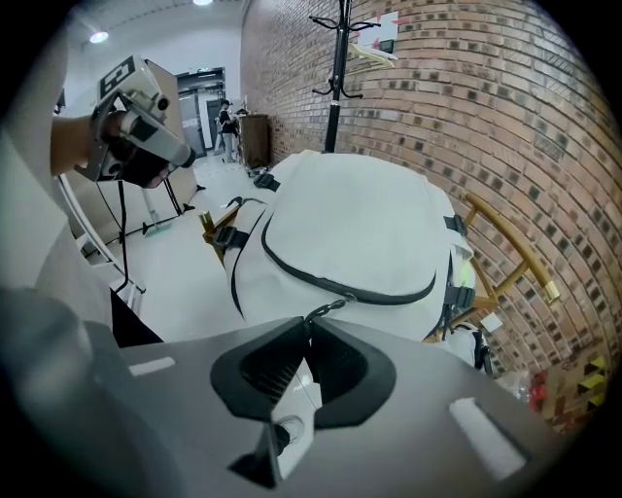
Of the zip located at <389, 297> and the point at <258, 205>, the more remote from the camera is the point at <258, 205>.
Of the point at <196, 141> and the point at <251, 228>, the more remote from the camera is the point at <196, 141>.
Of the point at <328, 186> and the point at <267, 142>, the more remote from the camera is the point at <267, 142>.
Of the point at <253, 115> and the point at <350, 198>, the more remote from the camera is the point at <253, 115>.
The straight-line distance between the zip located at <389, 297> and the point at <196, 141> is 556.2 cm.
